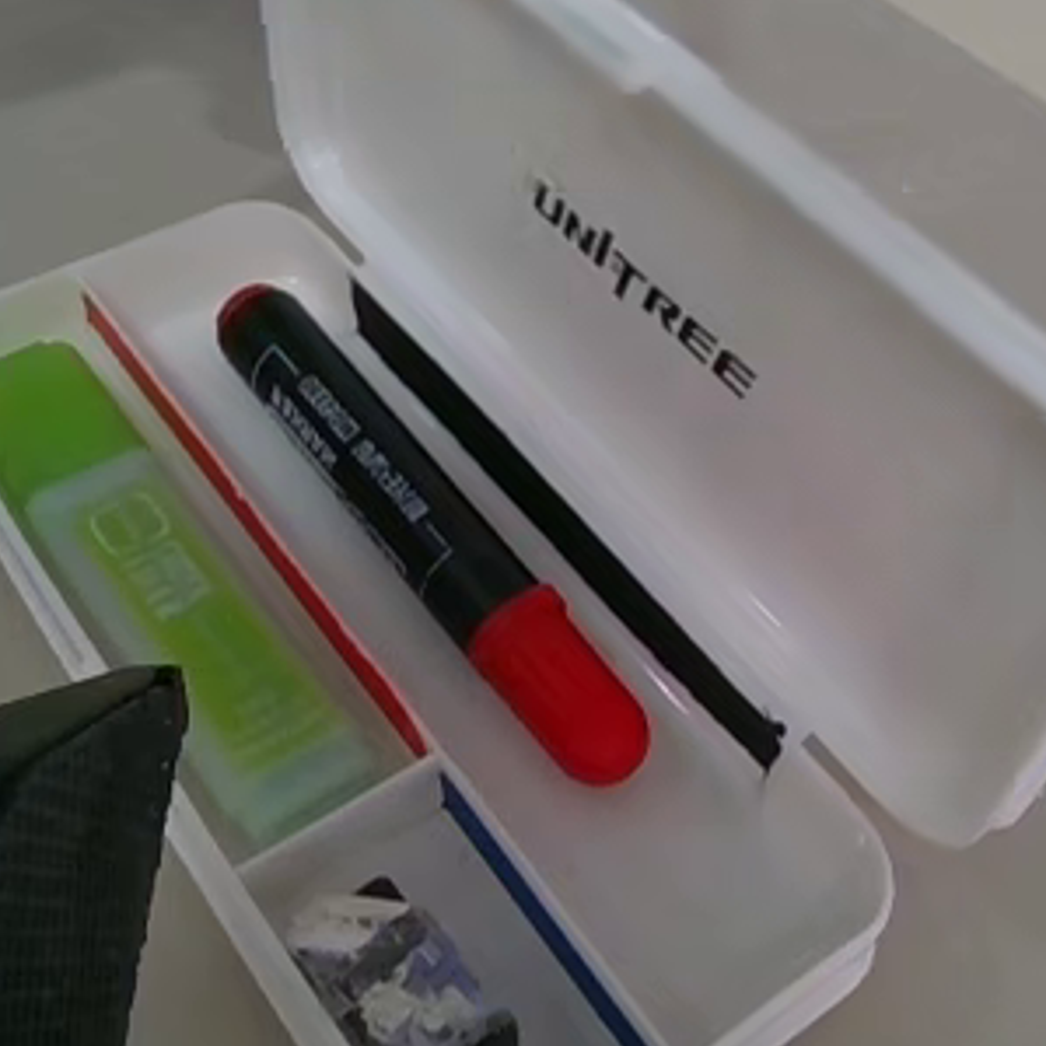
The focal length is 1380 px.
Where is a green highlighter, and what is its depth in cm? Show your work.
Position in the image: (274, 750)
Opposite edges: (94, 630), (216, 548)
Apparent span = √((216 - 94)² + (630 - 548)²) = 147 px
Real span ≈ 2.7 cm
Depth = focal length × real span / apparent span = 1380 × 2.7 / 147 = 25.3 cm
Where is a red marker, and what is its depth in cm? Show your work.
Position in the image: (484, 599)
Opposite edges: (395, 565), (468, 505)
Apparent span = √((468 - 395)² + (565 - 505)²) = 94 px
Real span ≈ 1.8 cm
Depth = focal length × real span / apparent span = 1380 × 1.8 / 94 = 26.4 cm
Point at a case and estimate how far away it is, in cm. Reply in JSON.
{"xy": [911, 442], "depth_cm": 18.7}
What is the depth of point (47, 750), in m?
0.078
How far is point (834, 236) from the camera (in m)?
0.179
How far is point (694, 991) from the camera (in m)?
0.224
